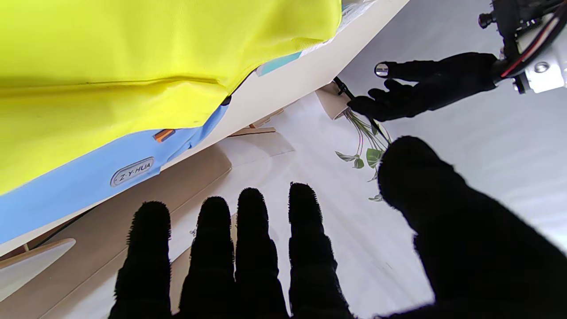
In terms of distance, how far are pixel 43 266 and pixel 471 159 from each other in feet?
4.139

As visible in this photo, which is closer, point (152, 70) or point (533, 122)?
point (152, 70)

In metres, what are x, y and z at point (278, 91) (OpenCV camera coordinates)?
(0.012, -0.153, 0.550)

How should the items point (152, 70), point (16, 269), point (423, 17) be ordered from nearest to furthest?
point (152, 70) → point (16, 269) → point (423, 17)

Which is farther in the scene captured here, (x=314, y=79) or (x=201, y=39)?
(x=314, y=79)

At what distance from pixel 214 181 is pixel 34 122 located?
0.503 m

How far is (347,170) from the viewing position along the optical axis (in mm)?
860

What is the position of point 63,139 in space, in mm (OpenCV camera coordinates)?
(-121, -11, 139)

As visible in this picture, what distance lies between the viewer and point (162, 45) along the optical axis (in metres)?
0.149

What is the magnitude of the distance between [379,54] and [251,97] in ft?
2.410

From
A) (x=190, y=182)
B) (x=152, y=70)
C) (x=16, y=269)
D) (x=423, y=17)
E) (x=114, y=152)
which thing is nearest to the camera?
(x=152, y=70)

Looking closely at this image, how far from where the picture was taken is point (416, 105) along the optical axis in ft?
1.106

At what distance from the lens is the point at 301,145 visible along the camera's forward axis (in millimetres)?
837

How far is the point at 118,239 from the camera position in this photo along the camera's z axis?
18.84 inches

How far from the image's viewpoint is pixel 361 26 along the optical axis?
0.561m

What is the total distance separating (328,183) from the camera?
31.53 inches

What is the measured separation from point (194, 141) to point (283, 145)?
479 mm

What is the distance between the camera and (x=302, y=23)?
0.180 m

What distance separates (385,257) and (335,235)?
17.8 centimetres

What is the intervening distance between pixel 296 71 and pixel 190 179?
1.161 ft

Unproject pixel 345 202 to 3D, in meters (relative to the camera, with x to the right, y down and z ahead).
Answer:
(0.236, 0.141, 0.787)

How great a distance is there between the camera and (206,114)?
0.861ft

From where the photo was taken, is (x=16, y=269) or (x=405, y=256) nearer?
(x=16, y=269)
